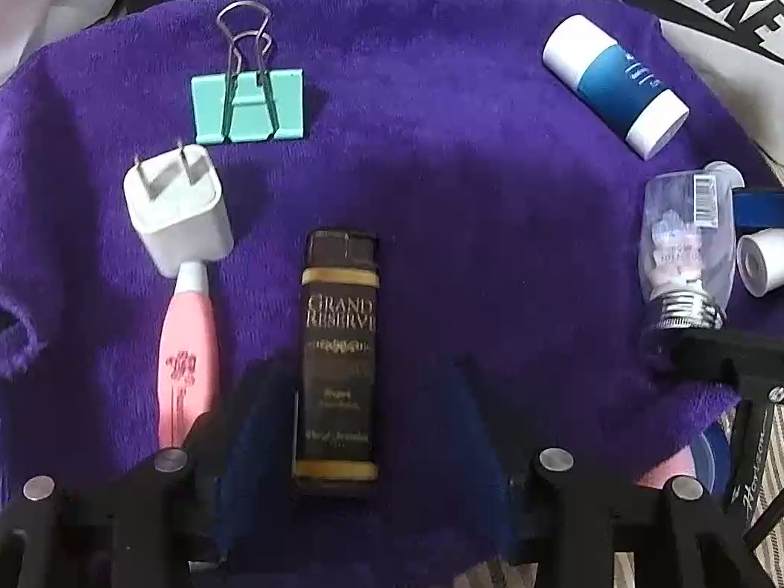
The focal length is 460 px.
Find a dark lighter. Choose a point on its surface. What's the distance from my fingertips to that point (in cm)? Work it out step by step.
Where the fingertips would meet: at (362, 375), depth ≈ 13.1 cm
Dark lighter: at (337, 356), depth ≈ 12.3 cm
Ahead = object depth - fingertip depth = 12.3 - 13.1 = -0.8 cm
Right of the fingertips ≈ -0.7 cm
Down from the fingertips ≈ -0.7 cm
Total distance = sqrt(ahead^2 + right^2 + down^2) = sqrt((-0.8)^2 + (-0.7)^2 + (-0.7)^2) = 1.3 cm
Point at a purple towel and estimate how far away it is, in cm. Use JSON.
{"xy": [444, 185], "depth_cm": 16.8}
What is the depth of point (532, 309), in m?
0.147
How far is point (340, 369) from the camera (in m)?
0.121
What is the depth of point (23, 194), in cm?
11.6
